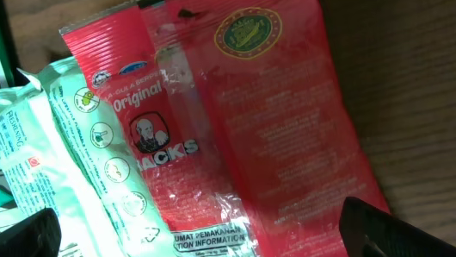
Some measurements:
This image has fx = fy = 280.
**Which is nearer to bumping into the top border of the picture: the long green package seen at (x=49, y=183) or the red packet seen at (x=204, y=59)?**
the red packet

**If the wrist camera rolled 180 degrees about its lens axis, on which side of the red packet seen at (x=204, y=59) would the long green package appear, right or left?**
right

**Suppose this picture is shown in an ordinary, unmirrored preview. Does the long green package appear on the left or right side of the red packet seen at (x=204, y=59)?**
left

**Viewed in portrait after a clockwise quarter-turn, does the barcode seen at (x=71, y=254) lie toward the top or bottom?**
top

